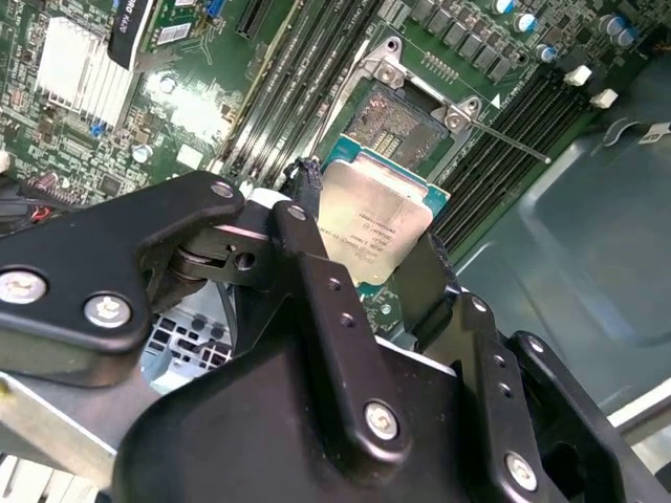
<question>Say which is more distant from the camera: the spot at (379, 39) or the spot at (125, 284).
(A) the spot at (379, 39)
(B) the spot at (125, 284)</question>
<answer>(A)</answer>
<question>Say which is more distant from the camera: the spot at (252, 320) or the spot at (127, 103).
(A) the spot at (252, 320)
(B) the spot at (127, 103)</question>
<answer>(B)</answer>
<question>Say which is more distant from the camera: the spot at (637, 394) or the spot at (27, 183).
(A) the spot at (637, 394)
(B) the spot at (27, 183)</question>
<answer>(B)</answer>
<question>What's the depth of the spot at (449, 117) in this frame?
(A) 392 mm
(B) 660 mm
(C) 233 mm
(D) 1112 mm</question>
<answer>(C)</answer>
